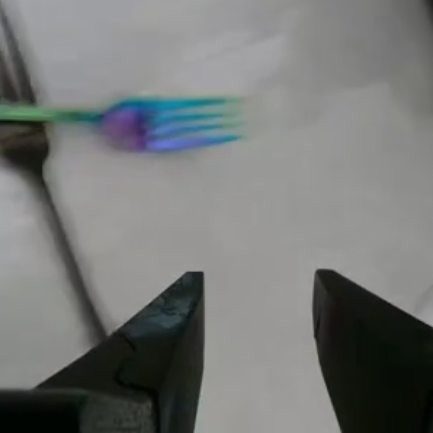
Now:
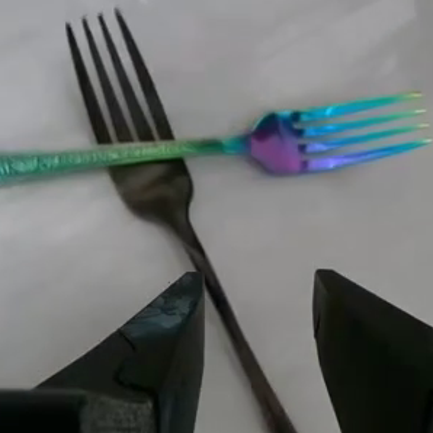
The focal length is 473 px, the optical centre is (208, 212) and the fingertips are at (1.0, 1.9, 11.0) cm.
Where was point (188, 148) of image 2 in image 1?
[49, 116]
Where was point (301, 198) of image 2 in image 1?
[142, 170]
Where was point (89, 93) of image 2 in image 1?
out of view
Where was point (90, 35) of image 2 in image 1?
out of view
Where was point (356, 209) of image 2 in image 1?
[185, 185]
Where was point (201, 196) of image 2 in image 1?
[56, 156]
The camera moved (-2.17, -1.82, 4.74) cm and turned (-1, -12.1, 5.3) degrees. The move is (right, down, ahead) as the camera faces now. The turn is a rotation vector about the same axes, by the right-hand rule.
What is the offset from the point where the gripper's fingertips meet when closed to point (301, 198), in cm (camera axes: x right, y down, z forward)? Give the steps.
In image 1: (142, 170)
Lens distortion: small
With the camera's turn undone = (142, 170) rotated by (1, 12.1, -5.3) degrees = (238, 164)
Shift in x = 238 - 301 = -63 px
Pixels from centre = 238 - 208 = 30 px
Depth = (focal length × move right - pixels from centre × move ahead) / shift = (473 × (-2.17) - 30 × 4.74) / (-63) = (-1026.41 - 142.2) / (-63) = -1168.61 / (-63) = 18.5 cm
Right of the camera = (x - centre x) × depth / focal length = (301 - 208) × 18.5 / 473 = 3.6 cm
Down from the camera = (y - centre y) × depth / focal length = (198 - 212) × 18.5 / 473 = -0.5 cm
Offset = (right, down, depth) - fingertips = (3.6, -0.5, 18.5) - (1.0, 1.9, 11.0) = (2.6, -2.4, 7.5) cm
Would closing now pinch that exact spot? no
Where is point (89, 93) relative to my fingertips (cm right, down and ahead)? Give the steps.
In image 1: out of view, so can't triangulate
Depth by eye ≈ 15.7 cm
Right of the camera = (x - centre x) × depth / focal length = (89 - 208) × 15.7 / 473 = -3.9 cm
Down from the camera = (y - centre y) × depth / focal length = (93 - 212) × 15.7 / 473 = -3.9 cm
Offset = (right, down, depth) - fingertips = (-3.9, -3.9, 15.7) - (1.0, 1.9, 11.0) = (-4.9, -5.8, 4.7) cm
Would closing now pinch that exact spot? no
